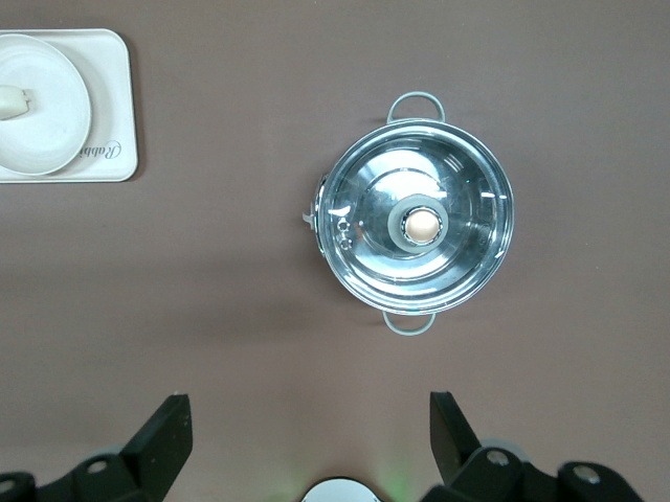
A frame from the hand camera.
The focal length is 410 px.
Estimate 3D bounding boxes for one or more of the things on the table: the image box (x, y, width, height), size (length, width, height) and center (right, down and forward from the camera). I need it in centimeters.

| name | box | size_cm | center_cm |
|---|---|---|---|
| silver metal pot | [304, 92, 210, 243] | [28.5, 23.8, 18.4] | [11.3, -2.7, 54.0] |

